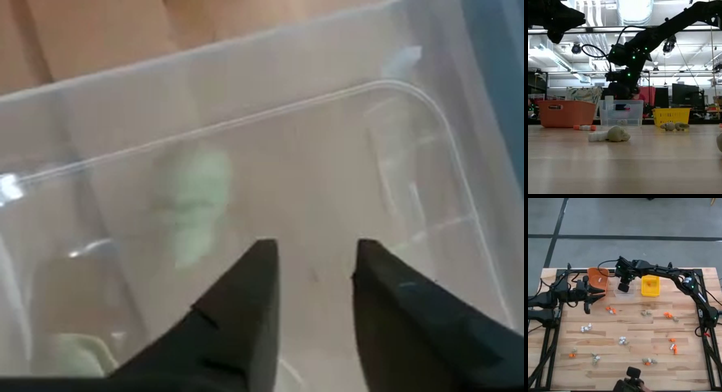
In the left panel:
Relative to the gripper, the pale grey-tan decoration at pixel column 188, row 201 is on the left.
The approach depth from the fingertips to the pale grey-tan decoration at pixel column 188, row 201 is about 52 millimeters.
